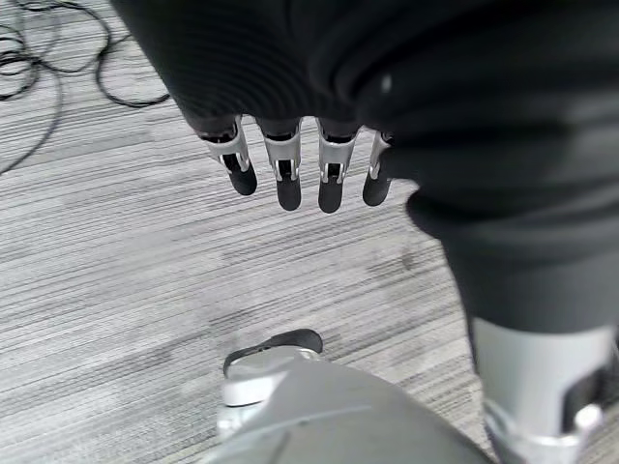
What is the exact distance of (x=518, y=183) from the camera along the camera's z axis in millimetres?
54

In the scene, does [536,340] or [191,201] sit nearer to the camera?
[536,340]

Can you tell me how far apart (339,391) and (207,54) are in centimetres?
17.0

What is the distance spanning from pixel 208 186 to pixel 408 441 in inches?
22.97

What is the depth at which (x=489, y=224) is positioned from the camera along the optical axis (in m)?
0.061

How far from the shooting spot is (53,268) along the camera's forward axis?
1.740 ft

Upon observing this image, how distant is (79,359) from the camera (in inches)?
19.66

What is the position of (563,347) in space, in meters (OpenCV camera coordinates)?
(0.055, 0.022, 0.067)

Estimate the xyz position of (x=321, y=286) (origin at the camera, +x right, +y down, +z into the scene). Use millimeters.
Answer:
(12, 74, 597)

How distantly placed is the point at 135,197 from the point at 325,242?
14.78 inches

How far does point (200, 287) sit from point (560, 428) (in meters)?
0.560

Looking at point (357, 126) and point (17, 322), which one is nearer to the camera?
point (357, 126)

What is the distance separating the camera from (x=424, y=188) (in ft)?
0.227

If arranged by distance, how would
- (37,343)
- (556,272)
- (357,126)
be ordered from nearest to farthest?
1. (556,272)
2. (357,126)
3. (37,343)

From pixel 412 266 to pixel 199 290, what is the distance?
43.2 cm

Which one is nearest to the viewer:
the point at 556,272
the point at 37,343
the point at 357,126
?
the point at 556,272

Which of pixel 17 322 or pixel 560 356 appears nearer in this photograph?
pixel 560 356

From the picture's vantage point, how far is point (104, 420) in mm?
483

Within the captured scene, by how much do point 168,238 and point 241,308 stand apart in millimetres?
192

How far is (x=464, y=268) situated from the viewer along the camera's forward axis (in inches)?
2.84

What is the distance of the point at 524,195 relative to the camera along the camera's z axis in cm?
5.6

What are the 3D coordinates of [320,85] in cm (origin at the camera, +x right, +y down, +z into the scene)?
(0.1, -3.9, 7.1)

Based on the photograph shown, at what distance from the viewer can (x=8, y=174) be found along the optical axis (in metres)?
0.552
